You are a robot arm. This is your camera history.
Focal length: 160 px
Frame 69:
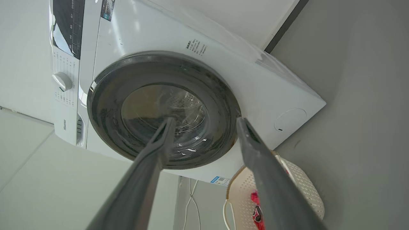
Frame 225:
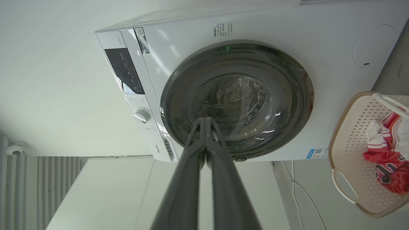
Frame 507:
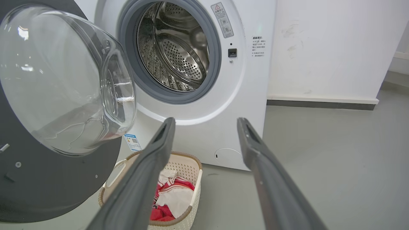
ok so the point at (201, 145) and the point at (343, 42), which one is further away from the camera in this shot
The point at (343, 42)
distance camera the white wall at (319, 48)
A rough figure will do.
82 cm
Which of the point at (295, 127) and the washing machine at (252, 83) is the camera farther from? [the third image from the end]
The point at (295, 127)
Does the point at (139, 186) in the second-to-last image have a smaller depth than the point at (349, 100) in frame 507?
Nope
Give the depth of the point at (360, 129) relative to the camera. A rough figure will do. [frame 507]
78 cm
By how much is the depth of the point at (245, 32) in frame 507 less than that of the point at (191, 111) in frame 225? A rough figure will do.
19 cm
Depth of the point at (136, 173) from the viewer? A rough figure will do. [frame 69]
7 cm
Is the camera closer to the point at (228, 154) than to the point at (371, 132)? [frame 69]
Nope
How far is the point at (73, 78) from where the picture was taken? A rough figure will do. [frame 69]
45 cm
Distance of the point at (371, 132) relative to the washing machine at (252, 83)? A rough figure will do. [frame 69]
35 cm
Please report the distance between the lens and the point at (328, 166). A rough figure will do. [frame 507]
63 cm
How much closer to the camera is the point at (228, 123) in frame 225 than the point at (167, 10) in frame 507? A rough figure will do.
11 cm
